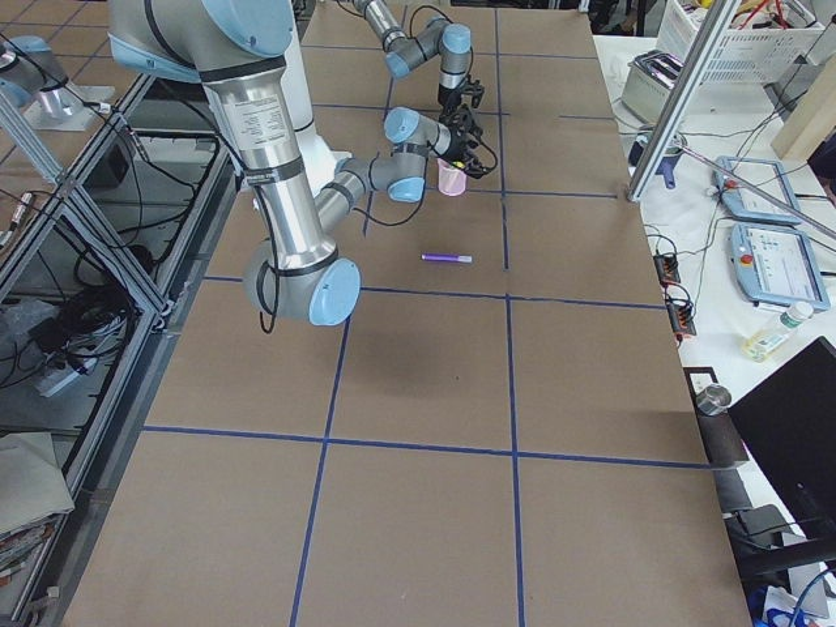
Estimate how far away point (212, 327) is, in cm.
118.8
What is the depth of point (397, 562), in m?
0.89
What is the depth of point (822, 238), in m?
1.50
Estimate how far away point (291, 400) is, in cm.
108.0
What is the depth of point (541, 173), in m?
1.52
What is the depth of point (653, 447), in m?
1.02
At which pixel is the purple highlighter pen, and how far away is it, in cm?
(440, 257), 130.8 cm
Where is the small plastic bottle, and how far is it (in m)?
(764, 341), 1.192 m
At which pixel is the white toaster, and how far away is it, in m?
(652, 76), 1.774 m
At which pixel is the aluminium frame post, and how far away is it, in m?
(719, 22), 1.014 m
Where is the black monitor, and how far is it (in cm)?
(787, 418), 85.2 cm
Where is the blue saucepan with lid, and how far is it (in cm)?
(673, 154), 164.0 cm
